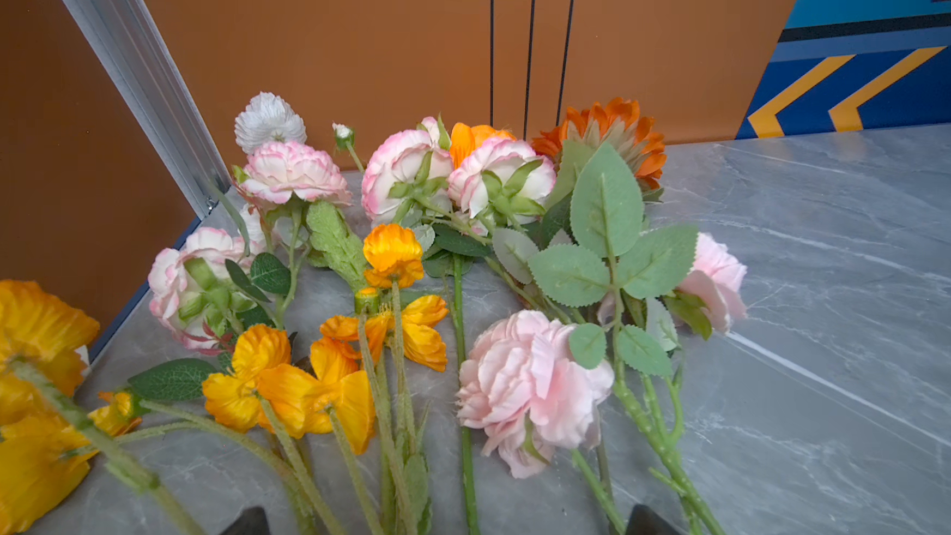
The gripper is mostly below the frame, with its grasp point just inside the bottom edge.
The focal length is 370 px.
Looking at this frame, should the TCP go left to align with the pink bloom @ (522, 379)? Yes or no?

No.

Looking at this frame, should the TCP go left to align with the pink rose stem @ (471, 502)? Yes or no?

No.

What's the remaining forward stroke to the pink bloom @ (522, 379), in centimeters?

6.1

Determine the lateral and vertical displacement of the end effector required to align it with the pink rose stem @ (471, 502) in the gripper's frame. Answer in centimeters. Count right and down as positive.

(1.1, 5.7)

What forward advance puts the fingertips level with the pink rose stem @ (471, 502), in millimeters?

51

